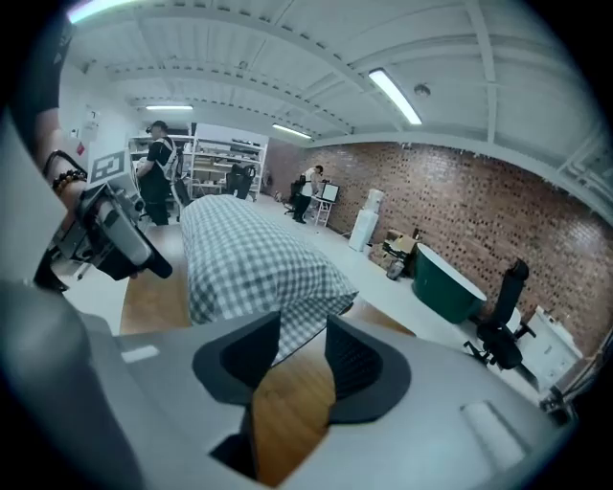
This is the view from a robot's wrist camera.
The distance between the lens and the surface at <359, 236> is 276.4 cm.
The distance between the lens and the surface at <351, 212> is 339.5 cm.
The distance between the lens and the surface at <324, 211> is 390.0 cm.
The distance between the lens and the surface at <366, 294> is 162.3 cm.
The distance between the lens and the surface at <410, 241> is 201.3 cm.
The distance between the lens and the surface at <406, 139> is 217.4 cm.
